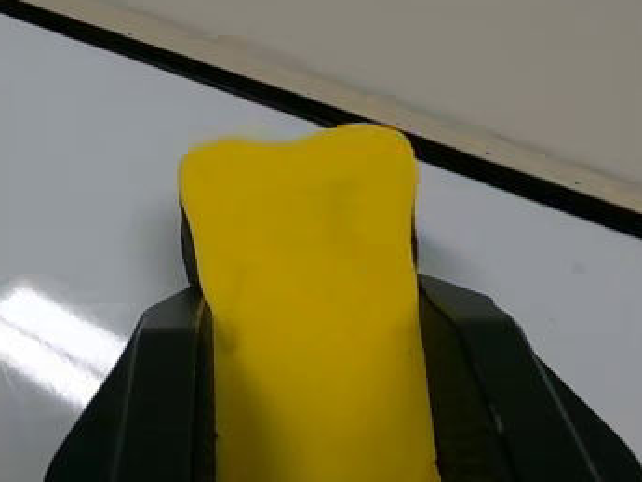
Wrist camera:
The distance between the lens and pixel (64, 196) is 136 mm.
The camera sees pixel (380, 388) at a depth of 92 mm.
The estimated depth of pixel (432, 402) from the camera is 91 mm.
The segment joining pixel (131, 462) and pixel (380, 388) has a length of 37 mm.
Measured from the camera, pixel (131, 462) is 64 mm away.
The camera sees pixel (518, 263) at a depth of 126 mm.
